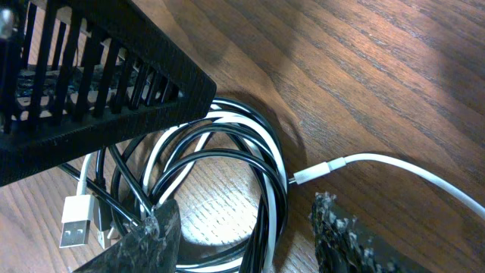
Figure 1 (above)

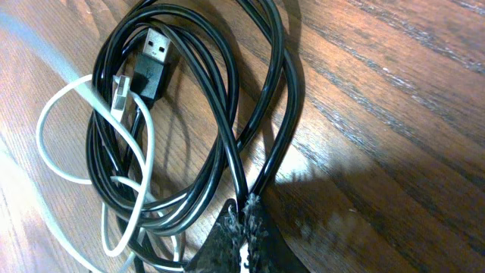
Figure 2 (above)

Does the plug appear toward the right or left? Left.
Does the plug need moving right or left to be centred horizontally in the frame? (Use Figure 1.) Right.
